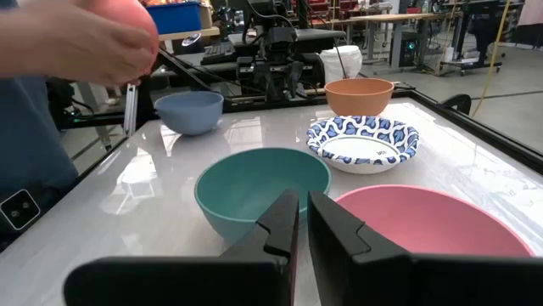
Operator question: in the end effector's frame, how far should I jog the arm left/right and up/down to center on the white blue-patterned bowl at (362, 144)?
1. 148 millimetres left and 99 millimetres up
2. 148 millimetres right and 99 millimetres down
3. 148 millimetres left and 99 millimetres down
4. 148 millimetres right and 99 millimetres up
2
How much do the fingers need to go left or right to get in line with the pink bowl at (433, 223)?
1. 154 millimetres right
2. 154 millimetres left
1
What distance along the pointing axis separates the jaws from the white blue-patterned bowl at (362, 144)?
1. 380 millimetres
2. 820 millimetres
1
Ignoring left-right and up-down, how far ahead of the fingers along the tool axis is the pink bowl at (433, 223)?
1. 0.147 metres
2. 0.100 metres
1
